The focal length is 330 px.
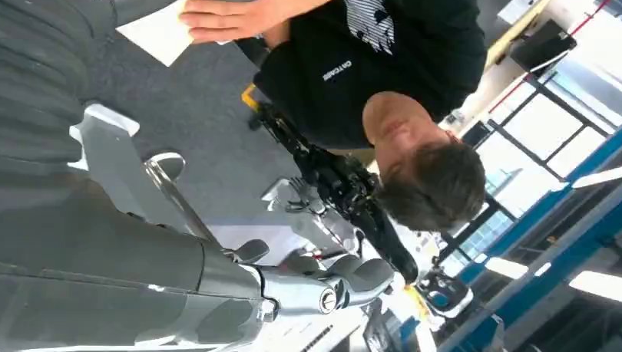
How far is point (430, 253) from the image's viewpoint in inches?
66.76

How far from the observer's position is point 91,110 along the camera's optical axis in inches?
50.56

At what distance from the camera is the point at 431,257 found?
1.69m

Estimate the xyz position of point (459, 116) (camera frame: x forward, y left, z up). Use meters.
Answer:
(2.495, -1.110, 0.449)

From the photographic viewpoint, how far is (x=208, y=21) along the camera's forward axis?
1.575 ft

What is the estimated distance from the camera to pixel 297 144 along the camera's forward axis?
1968mm

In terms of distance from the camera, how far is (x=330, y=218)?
167.9 centimetres

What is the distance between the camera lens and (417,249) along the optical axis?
65.95 inches

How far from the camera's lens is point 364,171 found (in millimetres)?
1981

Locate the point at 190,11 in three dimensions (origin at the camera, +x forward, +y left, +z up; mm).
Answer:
(463, 170, 233)

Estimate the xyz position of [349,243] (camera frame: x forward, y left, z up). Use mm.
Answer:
(1590, -184, -323)

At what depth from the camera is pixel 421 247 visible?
5.533 feet
